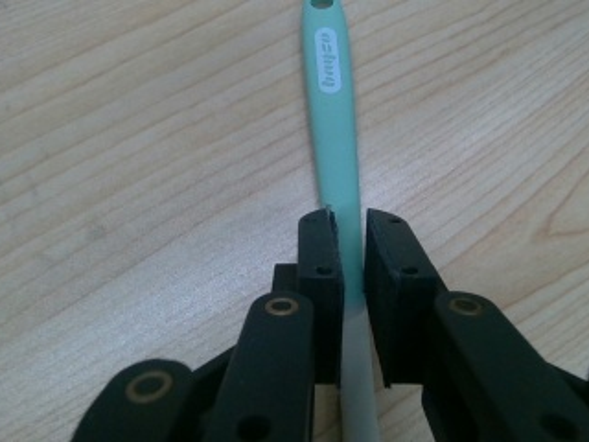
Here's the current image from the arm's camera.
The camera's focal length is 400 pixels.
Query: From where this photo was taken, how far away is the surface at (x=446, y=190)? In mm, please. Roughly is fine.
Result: 122 millimetres or so.
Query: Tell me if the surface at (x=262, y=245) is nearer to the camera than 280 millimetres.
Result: yep
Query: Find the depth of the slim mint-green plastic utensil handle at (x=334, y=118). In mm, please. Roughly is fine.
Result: 103 millimetres or so.
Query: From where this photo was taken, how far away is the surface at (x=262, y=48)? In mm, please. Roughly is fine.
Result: Estimated at 137 millimetres.
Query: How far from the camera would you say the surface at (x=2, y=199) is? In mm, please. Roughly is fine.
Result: That's 124 millimetres.
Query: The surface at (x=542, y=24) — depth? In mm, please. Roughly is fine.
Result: That's 138 millimetres.
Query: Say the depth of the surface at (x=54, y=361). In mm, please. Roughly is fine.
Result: 111 millimetres from the camera.
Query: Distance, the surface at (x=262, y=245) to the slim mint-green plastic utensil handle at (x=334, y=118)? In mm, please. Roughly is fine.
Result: The distance is about 42 millimetres.
